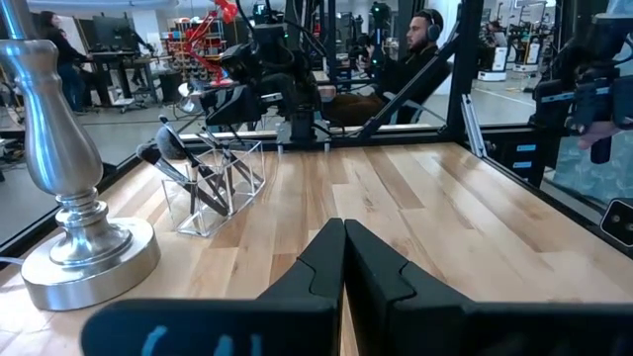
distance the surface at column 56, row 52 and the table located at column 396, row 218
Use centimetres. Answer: approx 42.1 cm
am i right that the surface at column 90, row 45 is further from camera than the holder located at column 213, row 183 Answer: yes
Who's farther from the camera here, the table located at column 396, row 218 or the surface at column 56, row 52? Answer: The farther one is the table located at column 396, row 218.
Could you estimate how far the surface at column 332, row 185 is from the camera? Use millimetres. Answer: The surface at column 332, row 185 sits about 559 mm away.
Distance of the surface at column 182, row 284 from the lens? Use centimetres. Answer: Looks like 34.1 cm.
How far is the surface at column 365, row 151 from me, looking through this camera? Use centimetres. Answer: The surface at column 365, row 151 sits about 71.2 cm away.
